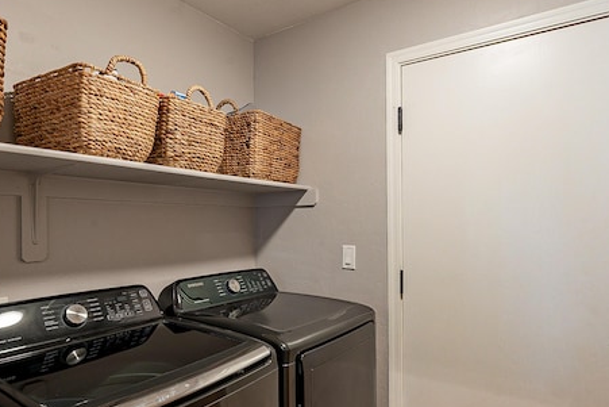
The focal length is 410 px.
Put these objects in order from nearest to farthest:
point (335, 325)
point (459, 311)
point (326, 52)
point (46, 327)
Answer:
point (46, 327)
point (335, 325)
point (459, 311)
point (326, 52)

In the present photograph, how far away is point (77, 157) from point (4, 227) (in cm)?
45

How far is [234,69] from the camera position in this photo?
2310 millimetres

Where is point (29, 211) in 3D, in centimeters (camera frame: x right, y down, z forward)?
(-94, 3, 136)

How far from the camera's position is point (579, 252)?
60.9 inches

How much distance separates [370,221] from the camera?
1.99 m

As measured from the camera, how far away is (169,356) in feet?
3.54

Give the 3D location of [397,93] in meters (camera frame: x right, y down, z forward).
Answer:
(0.42, -0.50, 1.95)

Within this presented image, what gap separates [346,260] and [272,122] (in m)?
0.76

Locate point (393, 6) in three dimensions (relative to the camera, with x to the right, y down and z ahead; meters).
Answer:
(0.41, -0.91, 1.98)

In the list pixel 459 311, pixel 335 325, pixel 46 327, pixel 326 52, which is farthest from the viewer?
pixel 326 52

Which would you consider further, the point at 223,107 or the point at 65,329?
the point at 223,107

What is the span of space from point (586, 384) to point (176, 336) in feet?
4.79

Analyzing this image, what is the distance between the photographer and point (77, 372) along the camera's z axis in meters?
0.96

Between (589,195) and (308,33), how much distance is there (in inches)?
59.0

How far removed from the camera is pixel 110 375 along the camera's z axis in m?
0.94

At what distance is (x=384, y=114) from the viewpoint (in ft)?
6.50

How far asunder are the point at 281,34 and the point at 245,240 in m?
1.16

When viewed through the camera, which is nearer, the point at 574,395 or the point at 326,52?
the point at 574,395

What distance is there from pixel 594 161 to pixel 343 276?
1110mm

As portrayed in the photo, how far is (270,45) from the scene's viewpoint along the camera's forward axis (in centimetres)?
239

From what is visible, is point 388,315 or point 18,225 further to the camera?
point 388,315

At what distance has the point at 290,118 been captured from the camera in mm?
2279
